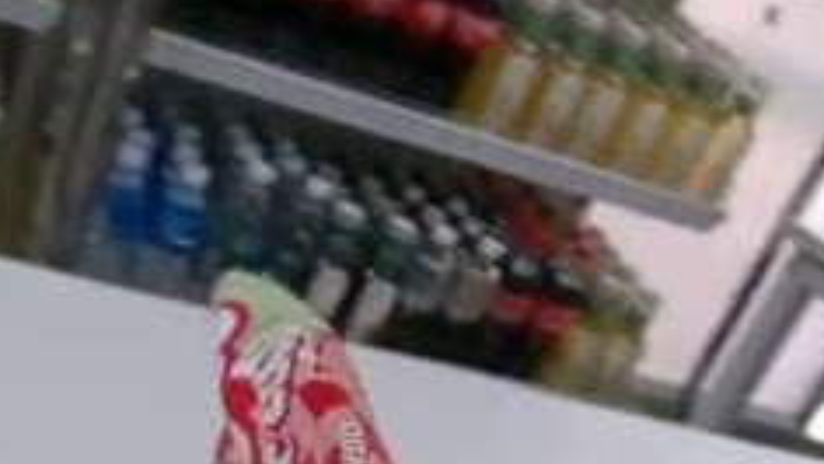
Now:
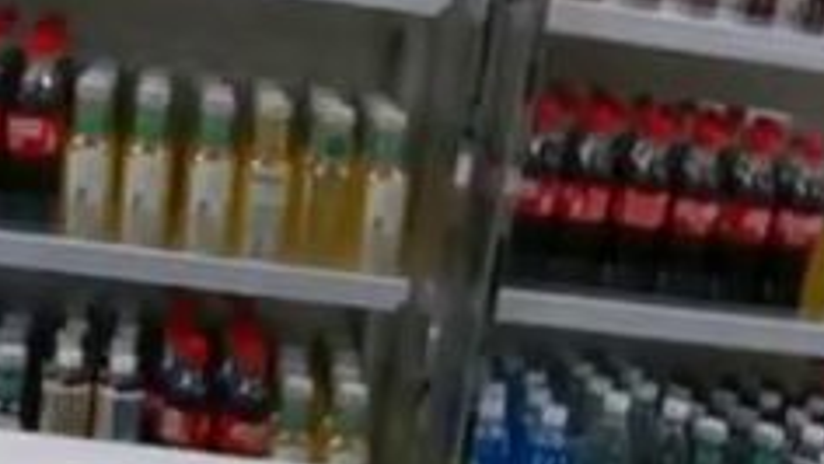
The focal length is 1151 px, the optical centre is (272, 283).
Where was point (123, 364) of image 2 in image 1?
out of view
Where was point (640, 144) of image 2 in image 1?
out of view
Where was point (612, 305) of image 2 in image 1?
[275, 72]
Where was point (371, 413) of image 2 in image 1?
[4, 142]
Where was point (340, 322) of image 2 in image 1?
out of view
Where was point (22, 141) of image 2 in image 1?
out of view
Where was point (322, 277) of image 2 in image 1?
out of view
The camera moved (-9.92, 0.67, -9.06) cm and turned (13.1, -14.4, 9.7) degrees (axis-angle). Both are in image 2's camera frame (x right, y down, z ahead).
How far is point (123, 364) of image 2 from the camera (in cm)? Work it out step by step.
Same point in image 1: out of view, so can't triangulate
Estimated depth ~ 145.4 cm
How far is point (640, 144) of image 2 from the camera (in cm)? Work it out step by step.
Same point in image 1: out of view, so can't triangulate
Estimated depth ~ 145.9 cm
